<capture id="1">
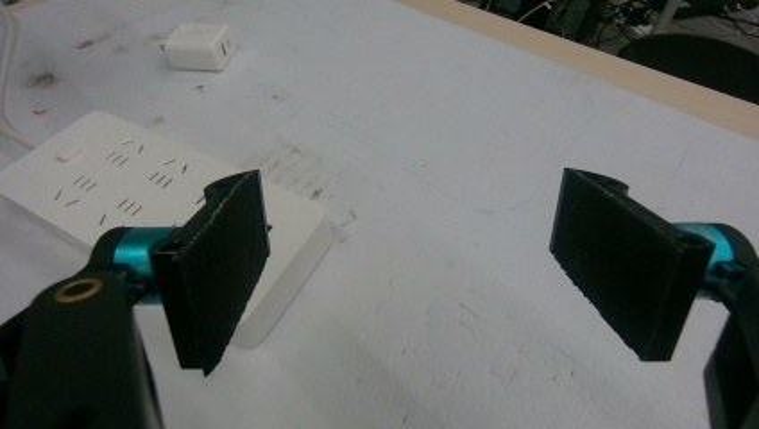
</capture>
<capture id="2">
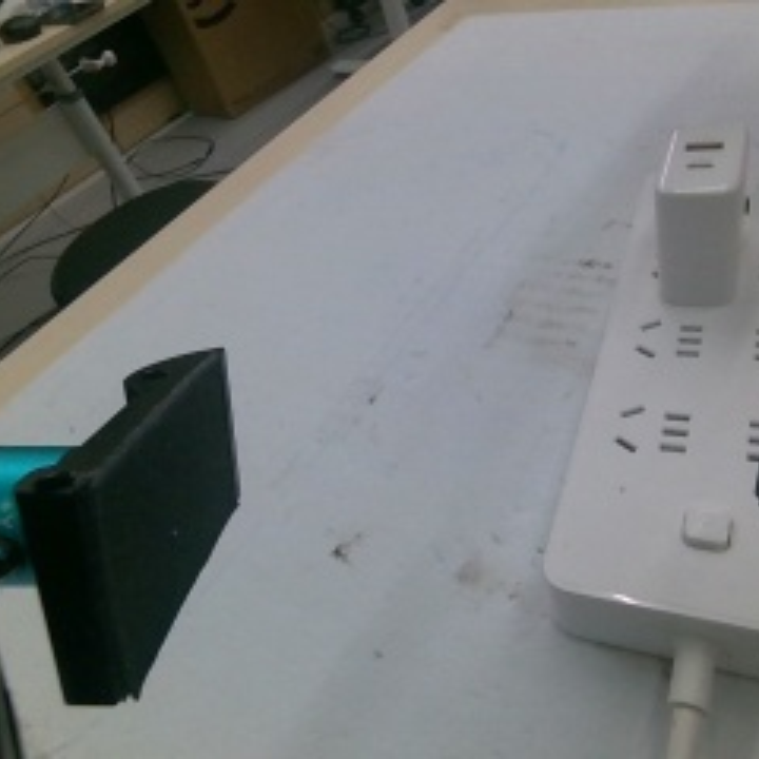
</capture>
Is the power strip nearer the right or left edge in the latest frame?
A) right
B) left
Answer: A
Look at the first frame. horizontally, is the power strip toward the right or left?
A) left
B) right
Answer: A
